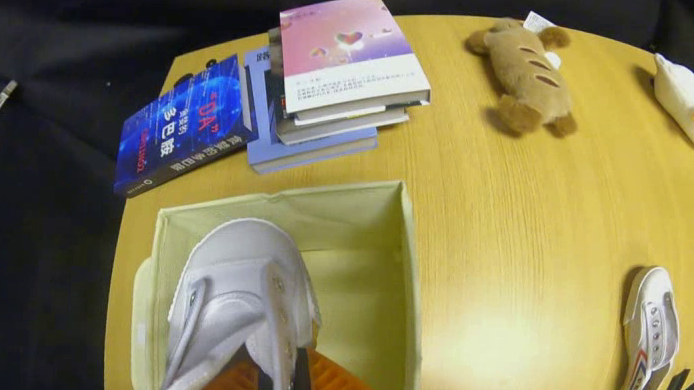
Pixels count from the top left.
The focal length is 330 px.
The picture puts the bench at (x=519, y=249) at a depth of 33.7 cm.
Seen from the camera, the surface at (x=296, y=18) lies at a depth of 42.4 cm.
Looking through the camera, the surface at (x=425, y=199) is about 38.2 cm away.
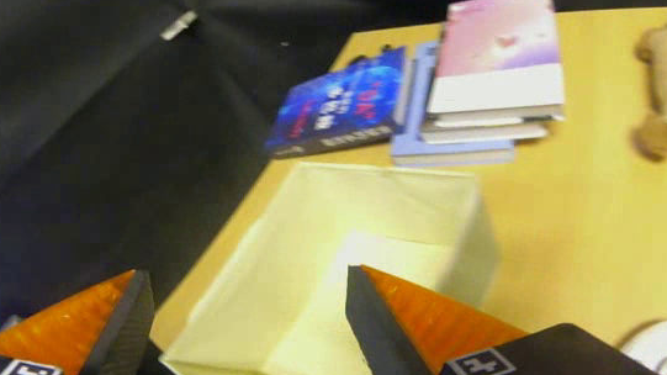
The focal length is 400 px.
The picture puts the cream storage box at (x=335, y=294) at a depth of 48.2 cm.
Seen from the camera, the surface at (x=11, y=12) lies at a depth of 60.8 cm.
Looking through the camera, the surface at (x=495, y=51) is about 46.9 cm away.
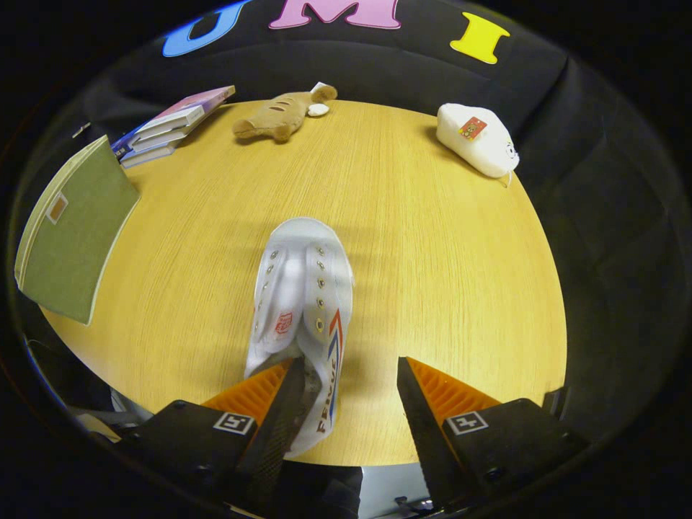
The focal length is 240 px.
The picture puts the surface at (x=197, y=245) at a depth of 26.3 cm.
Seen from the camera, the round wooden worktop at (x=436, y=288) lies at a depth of 25.8 cm.
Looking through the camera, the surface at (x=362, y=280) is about 25.7 cm away.
